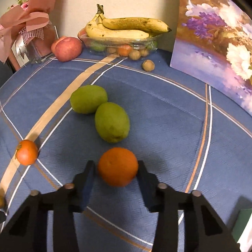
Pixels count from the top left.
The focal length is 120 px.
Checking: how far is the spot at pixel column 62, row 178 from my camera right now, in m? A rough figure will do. Looks like 0.12 meters.
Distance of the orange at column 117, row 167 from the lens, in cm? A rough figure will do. 10 centimeters.
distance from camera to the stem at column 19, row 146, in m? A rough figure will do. Somewhere near 0.11 meters.
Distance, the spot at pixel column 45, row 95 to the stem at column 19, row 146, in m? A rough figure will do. 0.12 meters
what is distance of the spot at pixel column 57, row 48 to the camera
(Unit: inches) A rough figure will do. It's 9 inches away.
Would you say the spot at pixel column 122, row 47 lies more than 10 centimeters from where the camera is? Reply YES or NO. YES.
